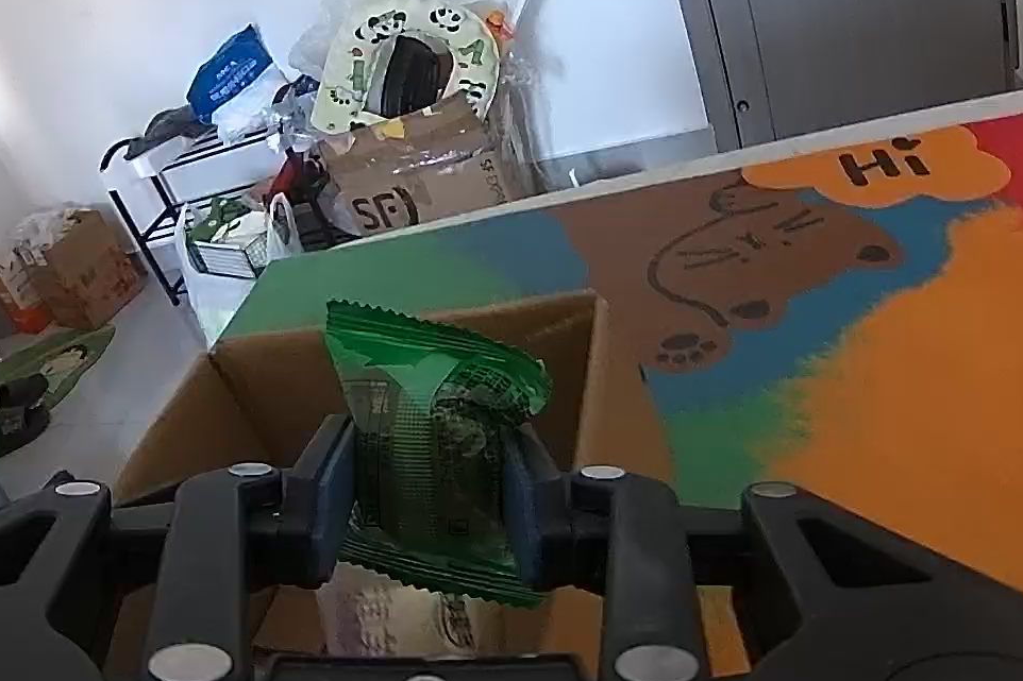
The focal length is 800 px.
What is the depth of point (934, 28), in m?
1.586
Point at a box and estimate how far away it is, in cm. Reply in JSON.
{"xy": [86, 277], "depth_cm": 235.8}
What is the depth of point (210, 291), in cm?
185.8
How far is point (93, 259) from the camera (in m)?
2.372
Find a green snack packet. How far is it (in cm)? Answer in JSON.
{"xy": [435, 397], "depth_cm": 13.4}
